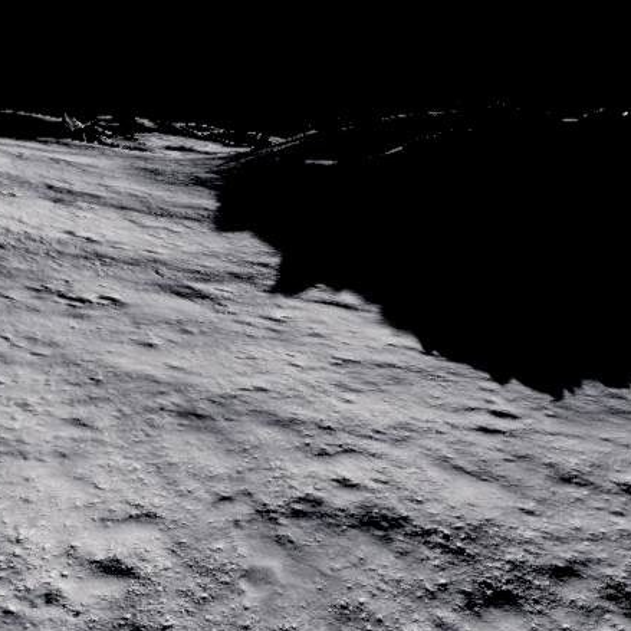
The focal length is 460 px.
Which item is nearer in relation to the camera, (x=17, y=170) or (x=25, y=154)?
(x=17, y=170)

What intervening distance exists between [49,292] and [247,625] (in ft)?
48.2

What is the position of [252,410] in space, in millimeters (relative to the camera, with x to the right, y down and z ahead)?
(-1478, 2321, 10989)

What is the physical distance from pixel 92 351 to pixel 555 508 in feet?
39.7

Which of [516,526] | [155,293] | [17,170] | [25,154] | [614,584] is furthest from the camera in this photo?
[25,154]

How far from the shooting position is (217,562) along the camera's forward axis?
6.84 metres

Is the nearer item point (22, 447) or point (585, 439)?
point (22, 447)

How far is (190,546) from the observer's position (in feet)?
23.3

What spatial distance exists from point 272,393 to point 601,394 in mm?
9481

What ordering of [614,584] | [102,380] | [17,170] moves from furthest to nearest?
[17,170] → [102,380] → [614,584]

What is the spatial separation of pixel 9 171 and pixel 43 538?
42.6 metres

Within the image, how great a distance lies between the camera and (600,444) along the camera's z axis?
1030 centimetres

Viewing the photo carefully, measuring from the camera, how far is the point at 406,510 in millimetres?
8061

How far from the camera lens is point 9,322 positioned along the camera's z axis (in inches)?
555

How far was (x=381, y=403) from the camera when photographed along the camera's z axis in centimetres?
1188

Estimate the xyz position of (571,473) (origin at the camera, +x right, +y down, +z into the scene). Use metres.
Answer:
(5.52, 3.43, 9.27)

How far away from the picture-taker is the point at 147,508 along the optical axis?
25.7 ft

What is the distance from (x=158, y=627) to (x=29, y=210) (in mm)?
28990

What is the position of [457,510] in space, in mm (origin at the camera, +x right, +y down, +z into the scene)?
(2658, 3664, 8122)

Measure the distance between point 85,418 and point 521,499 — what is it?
9159 millimetres

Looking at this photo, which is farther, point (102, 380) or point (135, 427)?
point (102, 380)

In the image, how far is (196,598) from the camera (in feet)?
20.5

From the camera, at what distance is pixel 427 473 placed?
9142 millimetres
